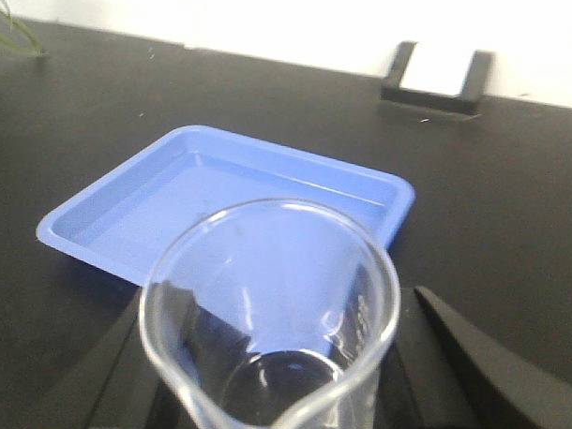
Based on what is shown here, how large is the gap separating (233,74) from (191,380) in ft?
2.625

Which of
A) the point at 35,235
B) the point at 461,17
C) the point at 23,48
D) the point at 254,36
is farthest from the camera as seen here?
the point at 23,48

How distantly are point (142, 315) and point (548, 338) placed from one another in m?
0.394

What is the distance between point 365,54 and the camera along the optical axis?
2.640ft

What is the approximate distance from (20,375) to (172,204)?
22.8 cm

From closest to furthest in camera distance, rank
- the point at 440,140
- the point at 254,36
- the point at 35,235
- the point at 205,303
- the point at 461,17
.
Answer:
the point at 205,303, the point at 35,235, the point at 440,140, the point at 461,17, the point at 254,36

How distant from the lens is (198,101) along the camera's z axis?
0.753m

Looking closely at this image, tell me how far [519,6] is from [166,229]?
0.583m

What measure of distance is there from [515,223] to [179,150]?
0.413m

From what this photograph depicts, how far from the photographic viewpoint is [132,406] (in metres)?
0.077

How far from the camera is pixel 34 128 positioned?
0.694 m

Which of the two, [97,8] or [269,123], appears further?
[97,8]

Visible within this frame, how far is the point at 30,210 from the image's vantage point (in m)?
0.538

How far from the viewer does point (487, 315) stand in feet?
1.352

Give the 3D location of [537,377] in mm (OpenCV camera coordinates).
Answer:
(40, 26, 76)

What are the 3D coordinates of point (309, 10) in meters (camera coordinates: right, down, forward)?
(0.042, -0.357, 0.802)

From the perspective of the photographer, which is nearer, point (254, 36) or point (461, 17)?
point (461, 17)

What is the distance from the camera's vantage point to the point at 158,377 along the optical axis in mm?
85

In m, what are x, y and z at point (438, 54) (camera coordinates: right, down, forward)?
(0.240, -0.253, 0.727)

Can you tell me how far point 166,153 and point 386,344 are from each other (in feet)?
1.771

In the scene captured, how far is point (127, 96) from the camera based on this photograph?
777 mm

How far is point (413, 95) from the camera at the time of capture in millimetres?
717

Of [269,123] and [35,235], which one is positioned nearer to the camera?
[35,235]
